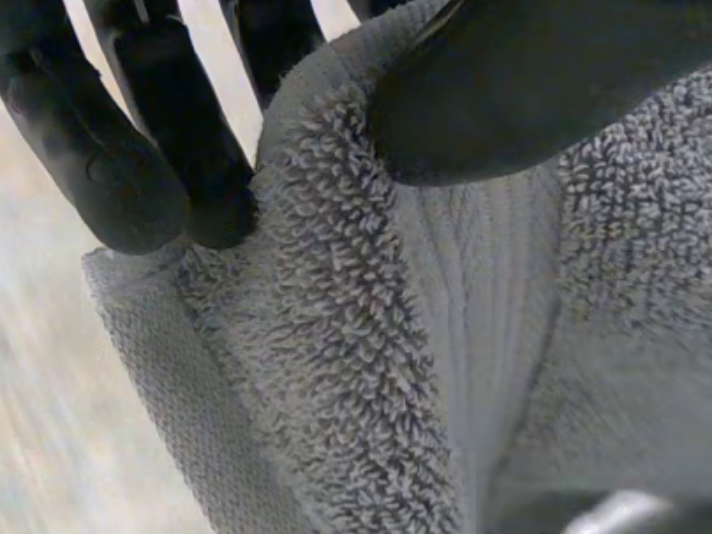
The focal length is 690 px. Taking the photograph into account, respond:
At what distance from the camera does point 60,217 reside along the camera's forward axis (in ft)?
1.71

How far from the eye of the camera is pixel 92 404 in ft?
1.68

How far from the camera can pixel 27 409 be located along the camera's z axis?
1.659 feet

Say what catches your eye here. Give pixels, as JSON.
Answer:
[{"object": "towel", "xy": [370, 409]}]

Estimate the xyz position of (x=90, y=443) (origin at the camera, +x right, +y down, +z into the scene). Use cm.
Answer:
(-19.8, 13.1, 51.1)

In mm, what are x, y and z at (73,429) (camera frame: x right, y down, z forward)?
(-211, 121, 510)

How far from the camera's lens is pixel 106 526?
1.667 feet

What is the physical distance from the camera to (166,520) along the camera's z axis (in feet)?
1.69

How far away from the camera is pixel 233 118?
54.9 centimetres

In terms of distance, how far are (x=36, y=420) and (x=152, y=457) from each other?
0.09 meters

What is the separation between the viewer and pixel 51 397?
509 millimetres

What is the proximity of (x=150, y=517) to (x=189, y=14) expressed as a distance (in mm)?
392

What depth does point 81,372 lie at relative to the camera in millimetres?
514
